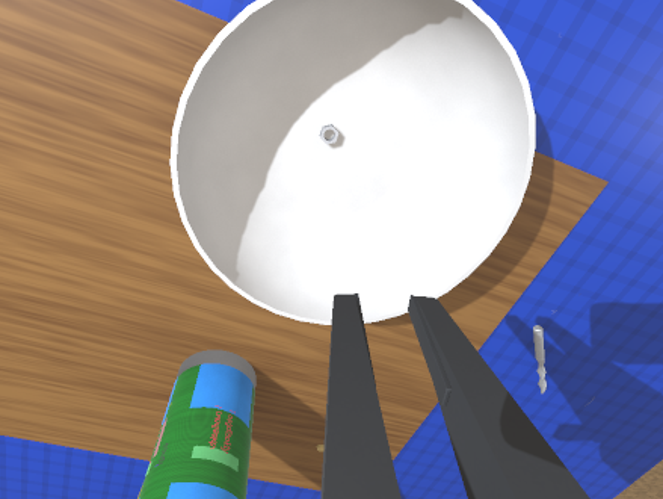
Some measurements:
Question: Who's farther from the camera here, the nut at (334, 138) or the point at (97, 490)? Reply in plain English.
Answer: The point at (97, 490) is farther.

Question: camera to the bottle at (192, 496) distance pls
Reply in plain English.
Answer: Roughly 212 millimeters from the viewpoint.

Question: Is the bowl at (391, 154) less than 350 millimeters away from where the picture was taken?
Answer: Yes.

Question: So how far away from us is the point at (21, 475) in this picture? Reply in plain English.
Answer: Close to 369 millimeters.

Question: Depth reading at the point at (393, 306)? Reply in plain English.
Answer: About 250 millimeters.

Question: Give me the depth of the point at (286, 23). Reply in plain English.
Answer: 186 millimeters or so.

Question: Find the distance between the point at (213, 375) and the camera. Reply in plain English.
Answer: It's about 288 millimeters away.

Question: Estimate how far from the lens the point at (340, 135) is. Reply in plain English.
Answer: It's 236 millimeters away.

